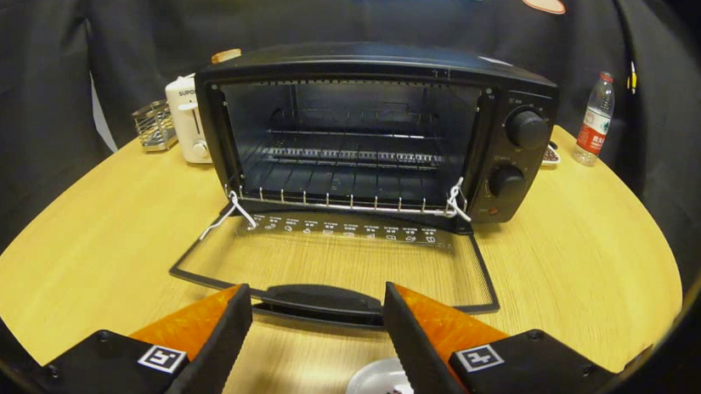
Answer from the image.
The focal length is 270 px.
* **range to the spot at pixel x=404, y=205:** 0.249m
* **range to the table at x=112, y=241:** 0.219m
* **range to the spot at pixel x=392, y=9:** 0.501m
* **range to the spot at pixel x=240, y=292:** 0.125m
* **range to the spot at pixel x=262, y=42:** 0.554m
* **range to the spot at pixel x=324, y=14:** 0.513m
